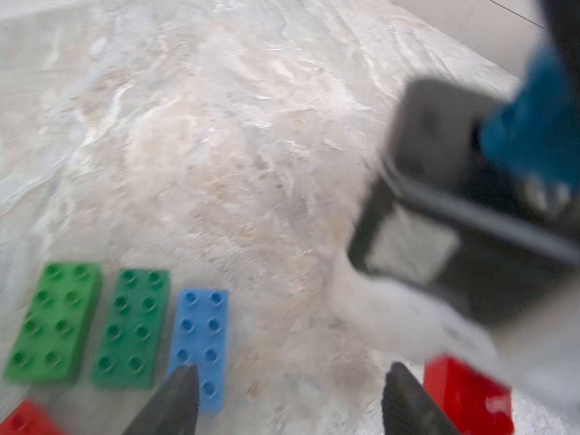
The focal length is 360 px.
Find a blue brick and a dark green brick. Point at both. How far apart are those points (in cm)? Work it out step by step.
Blue brick: pixel (198, 336), depth ≈ 20.9 cm
Dark green brick: pixel (138, 307), depth ≈ 21.2 cm
Offset in the image plane ≈ 3.9 cm
Depth offset = 21.2 - 20.9 = 0.3 cm
Total distance = √(offset in the image plane² + depth offset²) = √(3.9² + 0.3²) = 3.9 cm
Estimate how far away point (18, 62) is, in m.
0.351
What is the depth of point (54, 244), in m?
0.246
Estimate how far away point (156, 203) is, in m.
0.280
